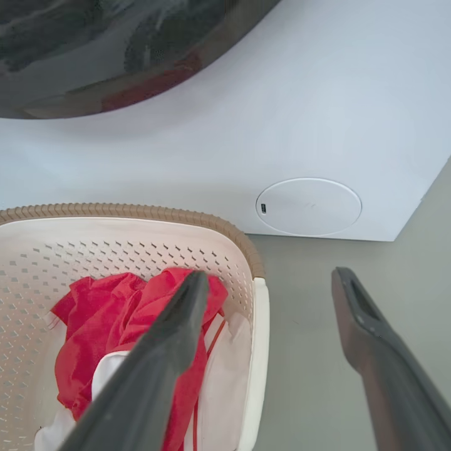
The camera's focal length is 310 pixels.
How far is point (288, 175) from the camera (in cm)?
26.0
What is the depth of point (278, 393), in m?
0.295
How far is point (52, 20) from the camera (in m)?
0.155
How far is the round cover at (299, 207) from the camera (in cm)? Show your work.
Actual size ≈ 10.1 cm
Opposite edges: (255, 207), (361, 207)
Size in pixels = 361 - 255 = 106 px
Distance from the camera = focal length · actual size / size in pixels = 310 · 10.1 / 106 = 29.5 cm
